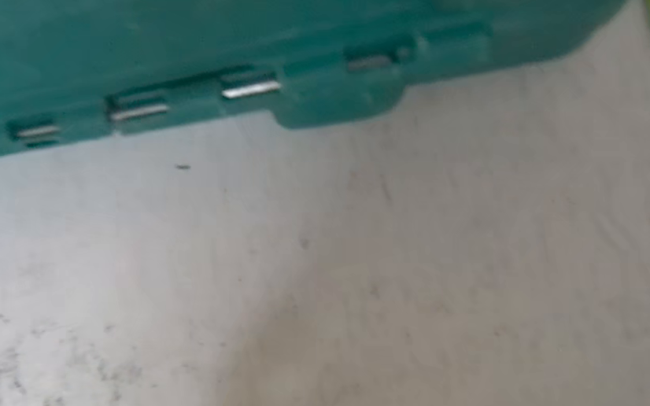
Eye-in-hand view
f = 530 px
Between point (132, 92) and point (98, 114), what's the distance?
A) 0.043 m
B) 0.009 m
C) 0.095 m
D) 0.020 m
B
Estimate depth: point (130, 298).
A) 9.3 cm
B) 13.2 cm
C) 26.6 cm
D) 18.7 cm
B
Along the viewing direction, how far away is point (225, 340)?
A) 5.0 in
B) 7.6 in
A
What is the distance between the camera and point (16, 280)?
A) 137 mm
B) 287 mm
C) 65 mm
A
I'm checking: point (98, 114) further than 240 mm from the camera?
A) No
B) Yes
A
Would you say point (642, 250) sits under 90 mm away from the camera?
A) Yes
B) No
B
